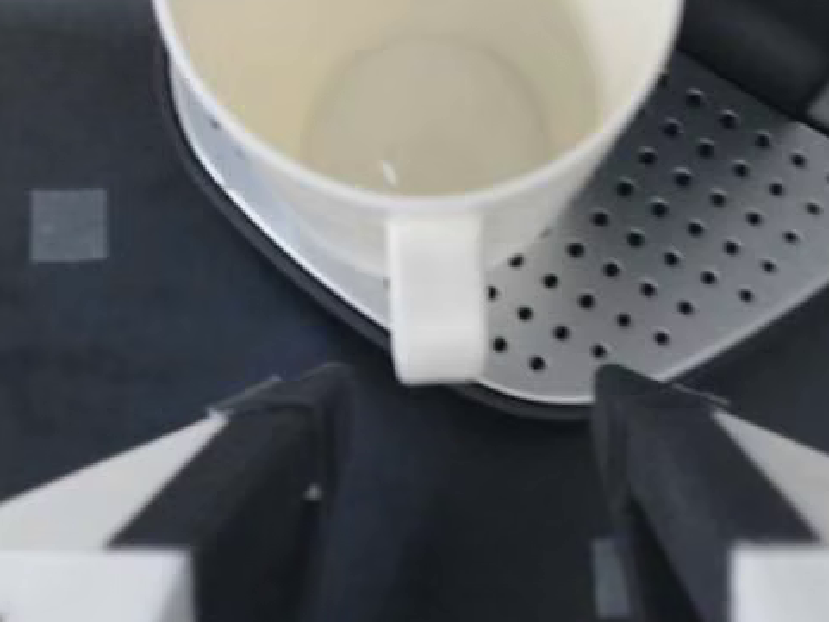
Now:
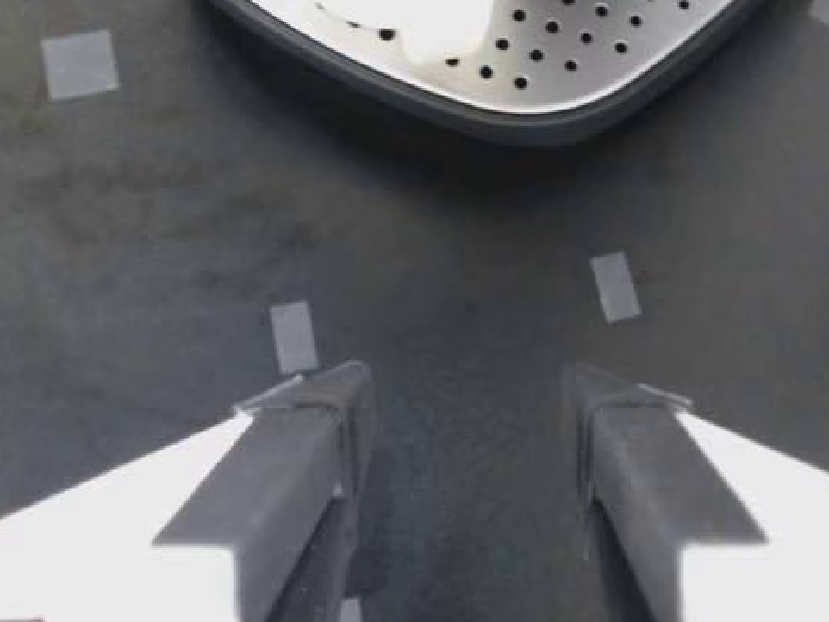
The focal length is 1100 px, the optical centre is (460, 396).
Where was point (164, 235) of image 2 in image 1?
[126, 438]
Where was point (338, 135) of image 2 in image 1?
[337, 350]
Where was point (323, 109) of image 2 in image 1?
[325, 317]
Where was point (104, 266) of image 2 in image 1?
[55, 463]
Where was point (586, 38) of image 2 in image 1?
[624, 320]
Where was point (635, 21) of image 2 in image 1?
[685, 308]
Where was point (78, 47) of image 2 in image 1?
[69, 204]
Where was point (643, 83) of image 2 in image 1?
[680, 383]
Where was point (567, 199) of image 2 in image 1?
[580, 466]
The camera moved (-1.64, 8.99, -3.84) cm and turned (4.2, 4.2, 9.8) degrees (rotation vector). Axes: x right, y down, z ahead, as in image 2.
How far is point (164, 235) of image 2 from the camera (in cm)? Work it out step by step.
In image 1: (126, 438)
Lens distortion: small
Corrected for the turn = (126, 438) rotated by (-4.2, -4.2, -9.8) degrees = (53, 586)
Shift in y = 586 − 235 = 351 px
Pixels from centre = 586 − 396 = 190 px
Depth = (focal length × move down − pixels from centre × move ahead) ÷ shift = (1100 × 8.99 − 190 × (-3.84)) ÷ 351 = (9889 − (-729.6)) ÷ 351 = 10618.6 ÷ 351 = 30.3 cm
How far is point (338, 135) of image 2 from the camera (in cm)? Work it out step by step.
In image 1: (337, 350)
Lens distortion: small
Corrected for the turn = (337, 350) rotated by (-4.2, -4.2, -9.8) degrees = (256, 459)
Shift in y = 459 − 135 = 324 px
Pixels from centre = 459 − 396 = 63 px
Depth = (focal length × move down − pixels from centre × move ahead) ÷ shift = (1100 × 8.99 − 63 × (-3.84)) ÷ 324 = (9889 − (-241.92)) ÷ 324 = 10130.92 ÷ 324 = 31.3 cm
